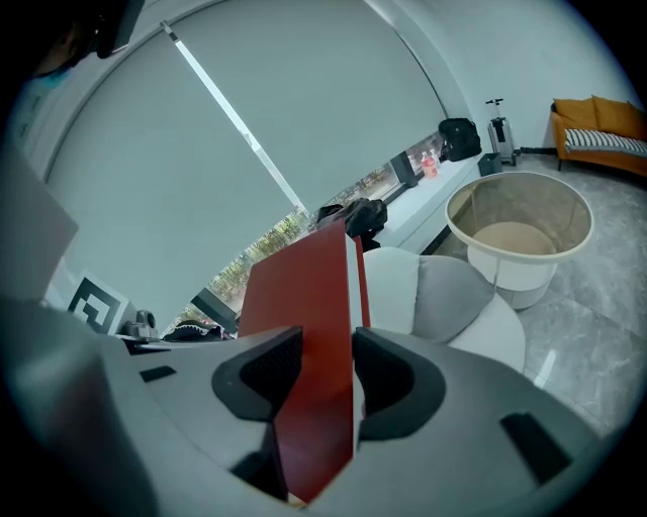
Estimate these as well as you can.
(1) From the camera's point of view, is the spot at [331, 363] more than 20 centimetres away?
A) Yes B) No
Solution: B) No
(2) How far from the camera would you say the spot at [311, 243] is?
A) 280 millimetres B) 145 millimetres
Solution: B) 145 millimetres
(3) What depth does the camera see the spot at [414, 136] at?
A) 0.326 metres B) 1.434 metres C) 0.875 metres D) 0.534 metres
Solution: C) 0.875 metres
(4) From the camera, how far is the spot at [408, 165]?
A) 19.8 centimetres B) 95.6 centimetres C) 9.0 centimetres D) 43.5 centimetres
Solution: B) 95.6 centimetres
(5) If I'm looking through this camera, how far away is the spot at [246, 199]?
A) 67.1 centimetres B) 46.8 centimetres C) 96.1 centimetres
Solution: A) 67.1 centimetres
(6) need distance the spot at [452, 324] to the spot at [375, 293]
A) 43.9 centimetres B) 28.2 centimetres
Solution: B) 28.2 centimetres
